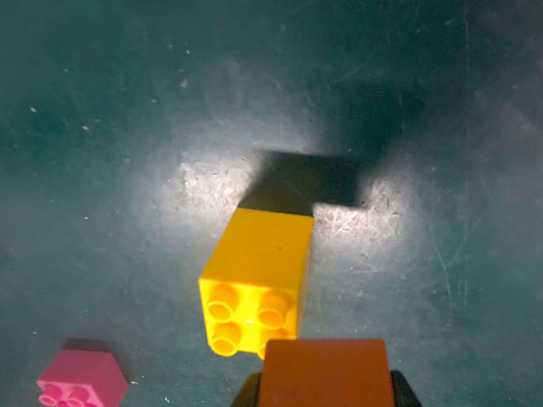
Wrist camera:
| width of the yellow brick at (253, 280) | 3.4 centimeters |
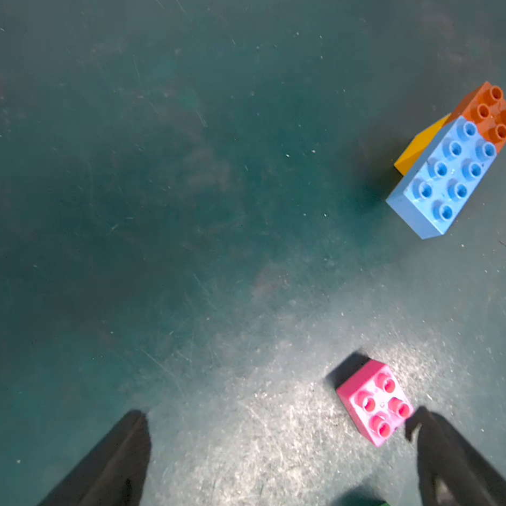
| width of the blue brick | 3.3 centimeters |
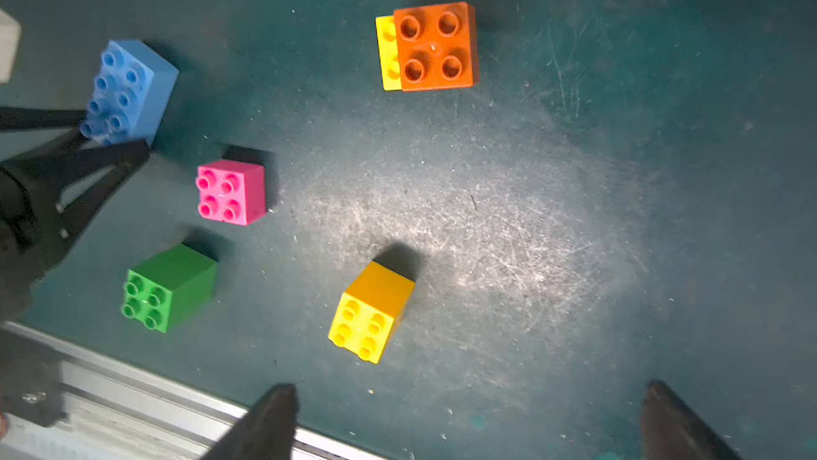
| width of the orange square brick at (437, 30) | 3.3 centimeters |
